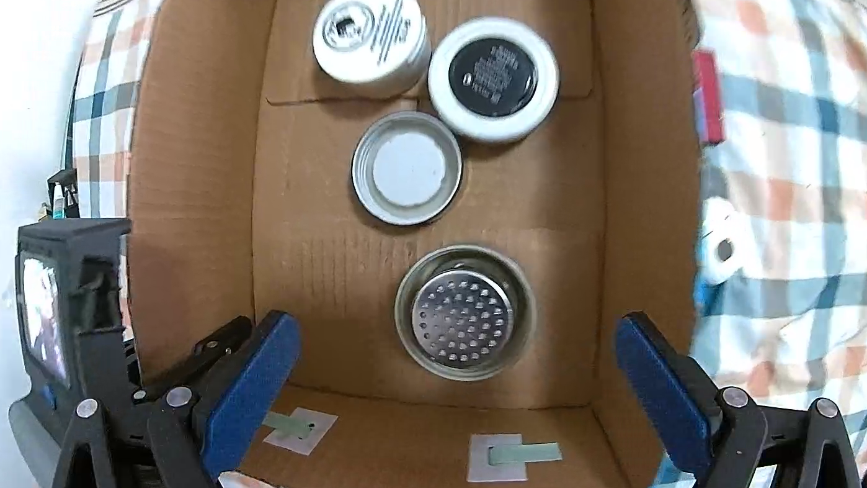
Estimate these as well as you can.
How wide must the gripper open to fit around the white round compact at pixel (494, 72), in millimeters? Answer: 72 mm.
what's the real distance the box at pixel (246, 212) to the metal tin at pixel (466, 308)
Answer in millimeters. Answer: 170 mm.
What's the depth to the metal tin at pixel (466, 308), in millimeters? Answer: 170 mm.
